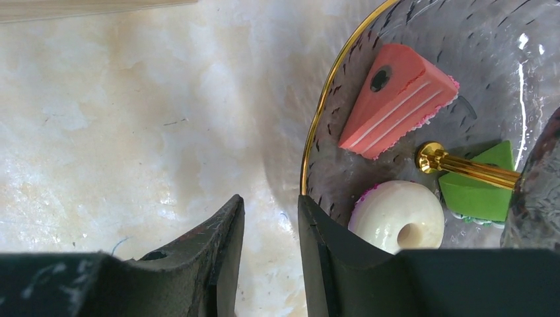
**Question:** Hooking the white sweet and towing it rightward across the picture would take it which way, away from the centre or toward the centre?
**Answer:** away from the centre

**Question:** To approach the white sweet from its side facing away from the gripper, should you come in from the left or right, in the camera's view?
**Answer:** right

